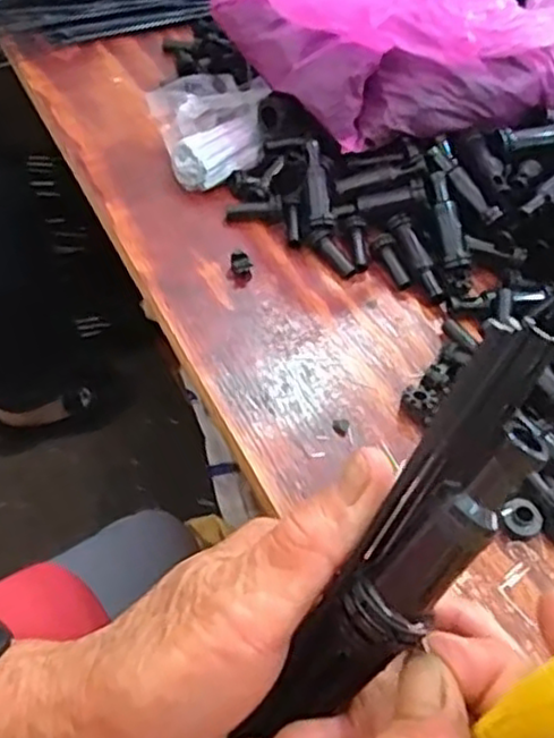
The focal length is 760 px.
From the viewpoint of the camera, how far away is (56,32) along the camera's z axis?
633mm

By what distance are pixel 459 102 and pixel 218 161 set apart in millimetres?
167

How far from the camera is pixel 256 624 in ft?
0.71

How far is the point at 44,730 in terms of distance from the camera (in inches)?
8.84

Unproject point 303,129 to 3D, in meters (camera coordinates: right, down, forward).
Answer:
(0.019, -0.171, 0.538)

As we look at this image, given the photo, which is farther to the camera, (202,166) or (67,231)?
(67,231)

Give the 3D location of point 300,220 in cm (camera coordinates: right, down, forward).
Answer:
(1.6, -9.9, 50.1)

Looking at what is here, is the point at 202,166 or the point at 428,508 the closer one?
the point at 428,508

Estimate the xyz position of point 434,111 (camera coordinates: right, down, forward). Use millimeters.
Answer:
(105, -173, 506)

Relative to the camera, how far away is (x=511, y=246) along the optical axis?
49.1 centimetres

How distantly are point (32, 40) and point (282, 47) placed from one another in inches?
9.58

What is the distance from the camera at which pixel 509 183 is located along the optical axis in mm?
490

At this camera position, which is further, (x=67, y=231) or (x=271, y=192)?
(x=67, y=231)

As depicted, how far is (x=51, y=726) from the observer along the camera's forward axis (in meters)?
0.22

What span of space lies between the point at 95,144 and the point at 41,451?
2.556 ft

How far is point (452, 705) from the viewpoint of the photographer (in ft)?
0.67

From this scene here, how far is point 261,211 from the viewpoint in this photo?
1.668 feet

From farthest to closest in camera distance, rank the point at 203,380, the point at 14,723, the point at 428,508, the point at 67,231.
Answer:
the point at 67,231
the point at 203,380
the point at 14,723
the point at 428,508

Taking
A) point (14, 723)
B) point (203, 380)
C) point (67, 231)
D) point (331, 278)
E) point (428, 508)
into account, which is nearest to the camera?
point (428, 508)

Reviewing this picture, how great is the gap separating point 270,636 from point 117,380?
1.07 metres

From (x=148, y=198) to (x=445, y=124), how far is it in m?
0.21

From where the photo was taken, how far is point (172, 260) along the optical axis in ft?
1.58

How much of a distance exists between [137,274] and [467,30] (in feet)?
0.81
